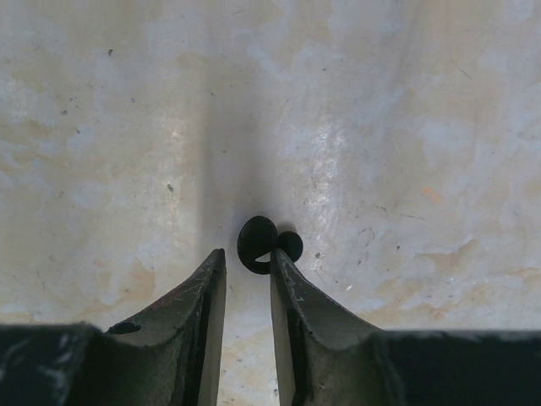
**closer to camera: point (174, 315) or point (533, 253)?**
point (174, 315)

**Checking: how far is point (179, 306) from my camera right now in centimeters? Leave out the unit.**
8.6

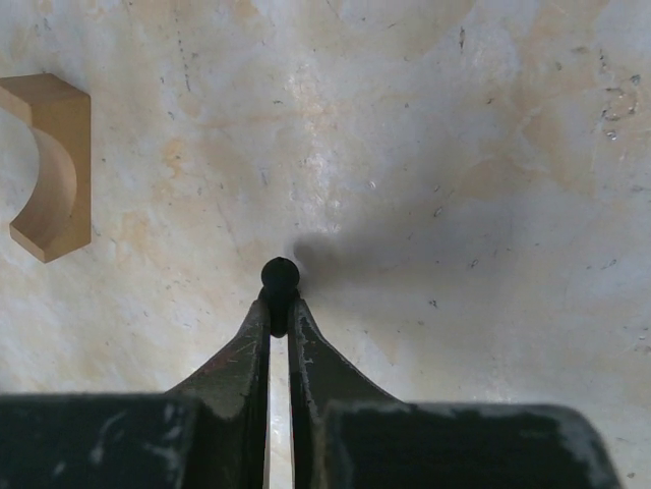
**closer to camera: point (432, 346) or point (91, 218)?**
point (432, 346)

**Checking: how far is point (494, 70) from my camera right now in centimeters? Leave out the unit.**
10.4

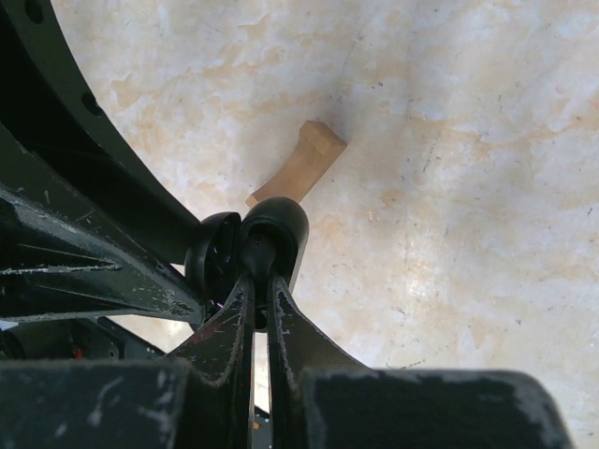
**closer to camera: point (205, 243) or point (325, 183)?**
point (205, 243)

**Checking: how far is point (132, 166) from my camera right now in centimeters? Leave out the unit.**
14.6

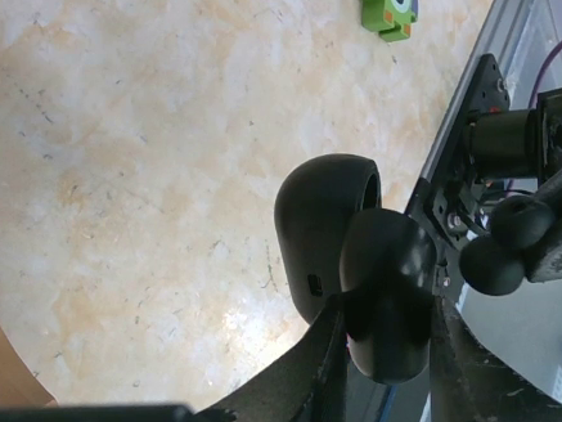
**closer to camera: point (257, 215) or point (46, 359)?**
point (46, 359)

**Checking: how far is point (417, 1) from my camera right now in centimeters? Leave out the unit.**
40.6

